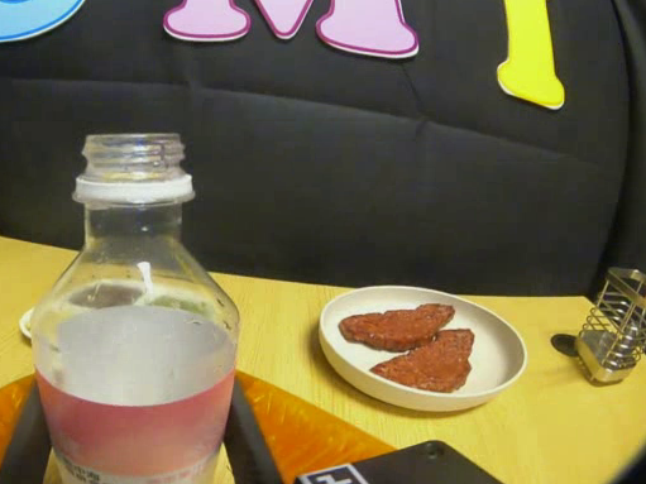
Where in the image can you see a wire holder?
[620,331]

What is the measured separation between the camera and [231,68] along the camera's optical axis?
469 mm

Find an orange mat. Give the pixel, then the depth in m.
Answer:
[316,432], 0.111 m

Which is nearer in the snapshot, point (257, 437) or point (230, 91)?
point (257, 437)

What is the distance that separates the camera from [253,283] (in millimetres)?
479

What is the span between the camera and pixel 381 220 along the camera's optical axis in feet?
1.837

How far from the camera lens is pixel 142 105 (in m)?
0.463

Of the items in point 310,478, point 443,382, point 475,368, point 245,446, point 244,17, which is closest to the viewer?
point 310,478

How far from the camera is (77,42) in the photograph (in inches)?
16.56

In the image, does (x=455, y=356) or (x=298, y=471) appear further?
(x=455, y=356)

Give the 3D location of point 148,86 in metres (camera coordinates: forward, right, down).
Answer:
(0.457, -0.209, -0.229)

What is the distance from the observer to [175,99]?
468mm

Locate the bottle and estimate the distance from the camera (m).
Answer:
(134, 344), 0.089 m

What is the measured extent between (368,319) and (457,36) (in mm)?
444

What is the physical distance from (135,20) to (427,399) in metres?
0.568

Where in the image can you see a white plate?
(493, 356)

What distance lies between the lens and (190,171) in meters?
0.499

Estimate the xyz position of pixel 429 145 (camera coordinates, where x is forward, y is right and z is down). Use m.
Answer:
(0.540, 0.152, -0.138)

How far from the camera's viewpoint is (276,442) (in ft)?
0.341

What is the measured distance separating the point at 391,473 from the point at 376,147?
48.9 centimetres
